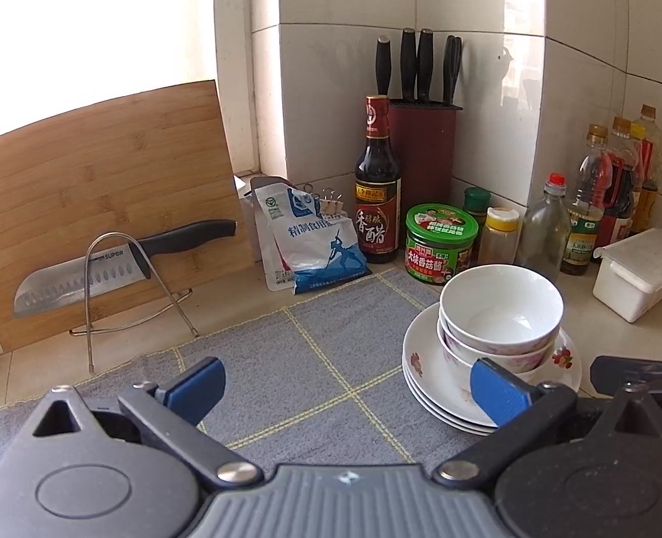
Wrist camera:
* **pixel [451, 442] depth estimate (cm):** 29.9
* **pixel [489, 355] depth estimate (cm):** 26.3
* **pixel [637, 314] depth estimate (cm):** 39.4
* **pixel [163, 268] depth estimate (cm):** 41.3
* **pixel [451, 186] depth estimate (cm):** 60.7
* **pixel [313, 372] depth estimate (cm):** 38.5
